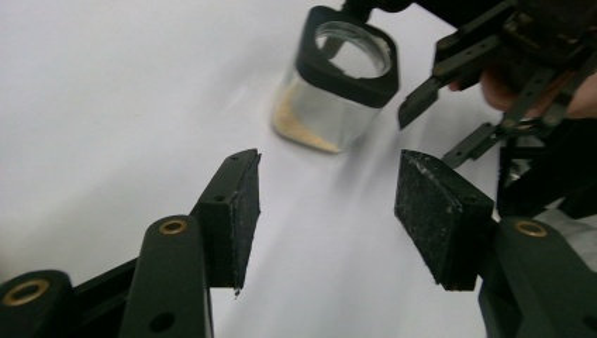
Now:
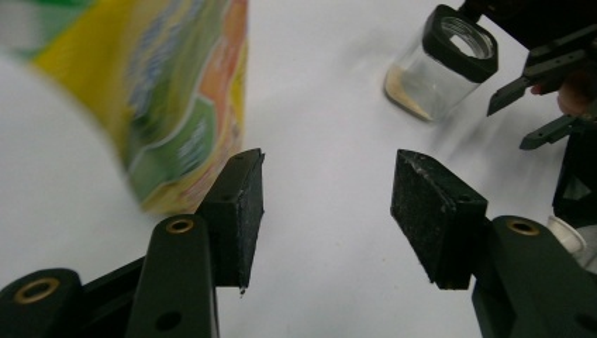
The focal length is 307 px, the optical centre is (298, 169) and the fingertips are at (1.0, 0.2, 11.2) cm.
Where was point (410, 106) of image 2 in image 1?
[308, 141]
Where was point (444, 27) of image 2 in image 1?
[326, 36]
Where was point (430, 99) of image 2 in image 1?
[334, 124]
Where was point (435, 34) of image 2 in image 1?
[309, 59]
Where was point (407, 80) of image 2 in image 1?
[300, 108]
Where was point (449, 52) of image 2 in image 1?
[332, 79]
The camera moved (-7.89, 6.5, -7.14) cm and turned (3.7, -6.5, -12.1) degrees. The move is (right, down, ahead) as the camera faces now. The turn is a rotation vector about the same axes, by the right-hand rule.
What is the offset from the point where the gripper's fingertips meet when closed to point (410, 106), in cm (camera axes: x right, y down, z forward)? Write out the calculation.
Same point in image 1: (308, 141)
Lens distortion: small
Without the rotation = (308, 141) rotated by (-3.7, 6.5, 12.1) degrees = (346, 167)
Disparity in x = 346 − 410 = -64 px
Pixels from centre = 346 − 298 = 48 px
Depth = (focal length × move right − pixels from centre × move ahead) ÷ disparity = (307 × (-7.89) − 48 × (-7.14)) ÷ (-64) = (-2422.23 − (-342.72)) ÷ (-64) = -2079.51 ÷ (-64) = 32.5 cm
Right of the camera = (x − centre x) × depth ÷ focal length = (410 − 298) × 32.5 ÷ 307 = 11.9 cm
Down from the camera = (y − centre y) × depth ÷ focal length = (106 − 169) × 32.5 ÷ 307 = -6.7 cm
Offset = (right, down, depth) − fingertips = (11.9, -6.7, 32.5) − (1.0, 0.2, 11.2) = (10.9, -6.9, 21.3) cm
Between the fingers? no
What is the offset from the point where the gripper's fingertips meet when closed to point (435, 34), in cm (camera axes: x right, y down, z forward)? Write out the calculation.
Same point in image 1: (309, 59)
Lens distortion: small
Without the rotation = (309, 59) rotated by (-3.7, 6.5, 12.1) degrees = (364, 88)
Disparity in x = 364 − 435 = -71 px
Pixels from centre = 364 − 298 = 66 px
Depth = (focal length × move right − pixels from centre × move ahead) ÷ disparity = (307 × (-7.89) − 66 × (-7.14)) ÷ (-71) = (-2422.23 − (-471.24)) ÷ (-71) = -1950.99 ÷ (-71) = 27.5 cm
Right of the camera ≈ 12.4 cm
Down from the camera ≈ -12.2 cm
Offset = (right, down, depth) − fingertips = (12.4, -12.2, 27.5) − (1.0, 0.2, 11.2) = (11.4, -12.4, 16.3) cm
Between the fingers? no
